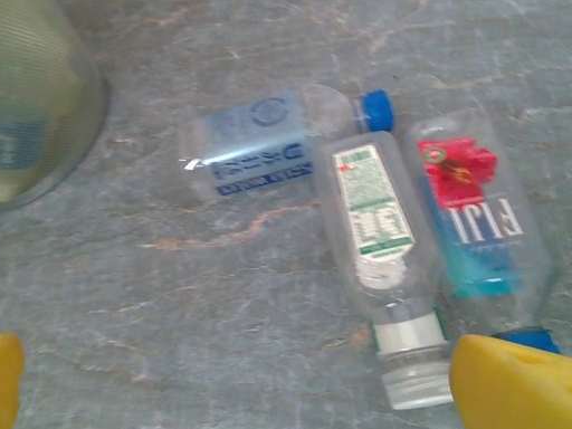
If one person said the red-flower bottle at [478, 218] is left of the blue-label bottle at [266, 145] and another said the blue-label bottle at [266, 145] is left of the red-flower bottle at [478, 218], which claim would be right, the second claim or the first claim? the second claim
After trading the spots of the blue-label bottle at [266, 145] and the white-cap bottle at [378, 230], which way would the white-cap bottle at [378, 230] have moved in the picture, right or left? left
Going straight to the white-cap bottle at [378, 230] from the red-flower bottle at [478, 218], does the wrist move toward the image's left or right side? left
